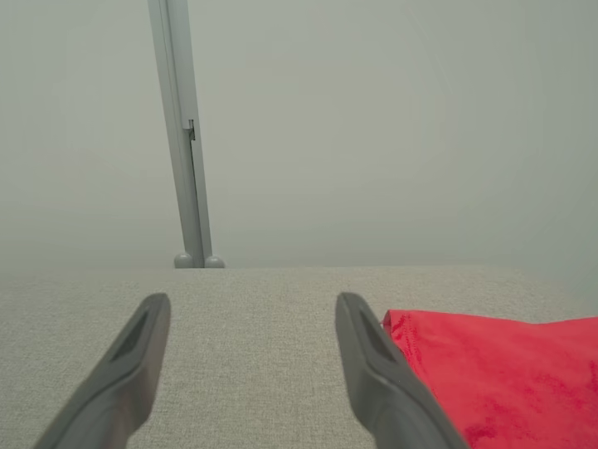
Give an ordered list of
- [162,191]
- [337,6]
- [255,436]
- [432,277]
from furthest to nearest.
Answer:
1. [162,191]
2. [337,6]
3. [432,277]
4. [255,436]

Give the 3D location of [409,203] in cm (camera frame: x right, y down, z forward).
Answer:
(19.5, -3.6, 77.6)

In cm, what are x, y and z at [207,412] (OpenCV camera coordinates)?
(-6.5, 13.5, 27.7)

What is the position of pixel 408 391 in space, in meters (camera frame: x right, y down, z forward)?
(0.020, 0.031, 0.076)

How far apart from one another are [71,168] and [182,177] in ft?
0.702

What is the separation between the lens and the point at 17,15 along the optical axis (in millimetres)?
648

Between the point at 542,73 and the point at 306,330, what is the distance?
587 mm

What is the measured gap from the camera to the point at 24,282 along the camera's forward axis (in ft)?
1.531

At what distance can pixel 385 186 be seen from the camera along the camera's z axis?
2.503 feet

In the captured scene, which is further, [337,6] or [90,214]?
[90,214]

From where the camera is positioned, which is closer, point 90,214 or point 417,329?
point 417,329

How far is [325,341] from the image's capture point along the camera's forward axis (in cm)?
36.2

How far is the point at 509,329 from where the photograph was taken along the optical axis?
33.4 centimetres

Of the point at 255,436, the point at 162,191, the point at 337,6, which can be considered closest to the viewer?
the point at 255,436

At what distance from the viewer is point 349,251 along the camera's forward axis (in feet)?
2.660

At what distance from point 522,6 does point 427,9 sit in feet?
0.443

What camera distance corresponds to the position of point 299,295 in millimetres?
444

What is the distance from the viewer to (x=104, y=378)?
0.073 m

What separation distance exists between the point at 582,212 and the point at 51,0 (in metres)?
0.970

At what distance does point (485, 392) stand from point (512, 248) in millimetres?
613

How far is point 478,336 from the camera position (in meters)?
0.318

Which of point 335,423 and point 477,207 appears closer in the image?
point 335,423

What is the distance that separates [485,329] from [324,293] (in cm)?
16.7
